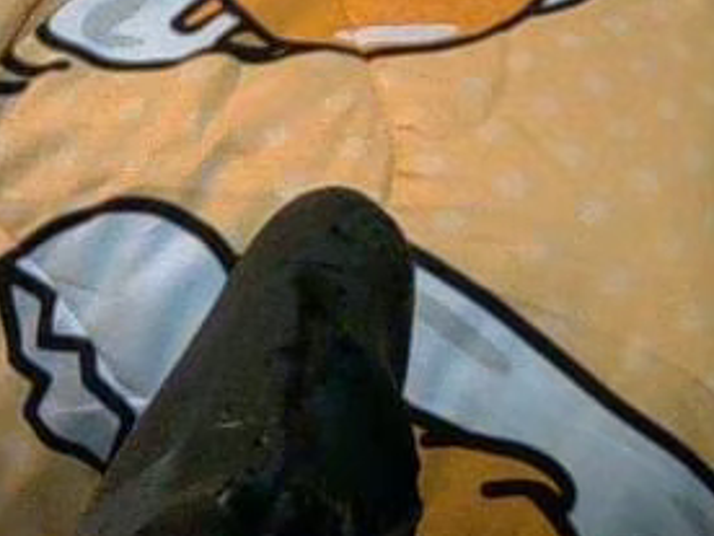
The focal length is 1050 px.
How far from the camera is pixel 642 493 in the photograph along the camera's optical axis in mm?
353

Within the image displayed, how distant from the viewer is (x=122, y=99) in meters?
0.415

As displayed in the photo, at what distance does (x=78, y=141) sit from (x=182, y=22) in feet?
0.228

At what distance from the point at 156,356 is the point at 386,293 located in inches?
11.48

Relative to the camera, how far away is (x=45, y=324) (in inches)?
15.33

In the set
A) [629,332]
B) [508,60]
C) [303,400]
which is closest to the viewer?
[303,400]

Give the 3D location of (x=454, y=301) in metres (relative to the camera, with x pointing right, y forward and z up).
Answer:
(0.032, 0.357, -0.011)

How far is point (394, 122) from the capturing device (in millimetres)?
397

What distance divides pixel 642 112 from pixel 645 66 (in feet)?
0.095

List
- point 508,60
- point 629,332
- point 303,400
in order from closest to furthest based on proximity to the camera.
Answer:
point 303,400, point 629,332, point 508,60

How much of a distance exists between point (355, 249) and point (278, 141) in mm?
307

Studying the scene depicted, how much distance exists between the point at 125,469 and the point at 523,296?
296mm

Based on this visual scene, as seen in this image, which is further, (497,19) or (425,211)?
(497,19)

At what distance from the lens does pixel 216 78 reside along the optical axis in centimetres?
41.6

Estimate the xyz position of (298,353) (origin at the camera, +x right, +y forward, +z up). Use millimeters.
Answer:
(-4, 74, -6)

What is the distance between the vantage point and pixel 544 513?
1.172ft

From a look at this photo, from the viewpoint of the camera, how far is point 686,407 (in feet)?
1.157

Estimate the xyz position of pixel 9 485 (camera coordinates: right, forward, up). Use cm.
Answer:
(-12.0, 39.9, -7.5)

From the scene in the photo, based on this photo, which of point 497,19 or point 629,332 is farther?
point 497,19

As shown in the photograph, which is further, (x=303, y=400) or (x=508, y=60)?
(x=508, y=60)

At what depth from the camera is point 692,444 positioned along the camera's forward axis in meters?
0.352

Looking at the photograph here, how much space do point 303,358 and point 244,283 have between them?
0.013 m

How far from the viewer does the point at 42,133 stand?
41.1 cm
